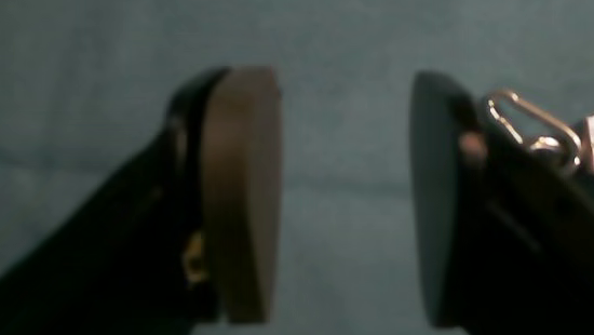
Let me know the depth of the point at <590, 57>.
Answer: 204 millimetres.
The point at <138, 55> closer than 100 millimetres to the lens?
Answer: No.
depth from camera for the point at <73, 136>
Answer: 212 millimetres.
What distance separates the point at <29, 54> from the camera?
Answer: 213 millimetres.
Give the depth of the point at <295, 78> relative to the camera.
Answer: 208 millimetres.
